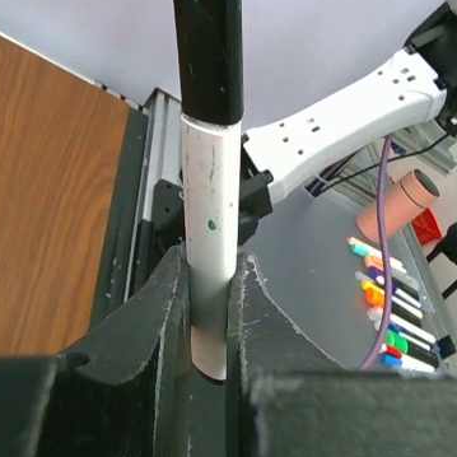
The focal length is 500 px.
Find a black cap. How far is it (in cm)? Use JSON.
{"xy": [209, 29], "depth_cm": 8.6}
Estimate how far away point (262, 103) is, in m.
0.771
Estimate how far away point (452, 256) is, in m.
1.799
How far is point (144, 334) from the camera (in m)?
0.089
